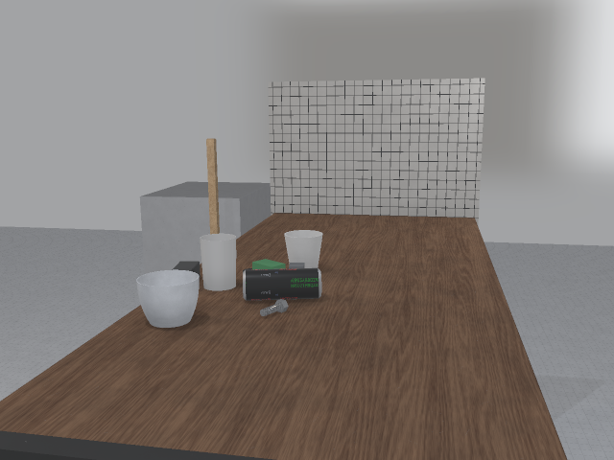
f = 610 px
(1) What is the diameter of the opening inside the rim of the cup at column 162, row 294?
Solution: 9 cm
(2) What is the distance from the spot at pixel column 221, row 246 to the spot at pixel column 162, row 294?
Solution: 21 cm
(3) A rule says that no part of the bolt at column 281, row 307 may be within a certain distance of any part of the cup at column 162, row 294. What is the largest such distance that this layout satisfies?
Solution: 10 cm
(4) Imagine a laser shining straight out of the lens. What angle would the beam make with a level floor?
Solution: 11°
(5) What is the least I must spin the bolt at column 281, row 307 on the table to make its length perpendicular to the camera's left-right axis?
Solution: 40°
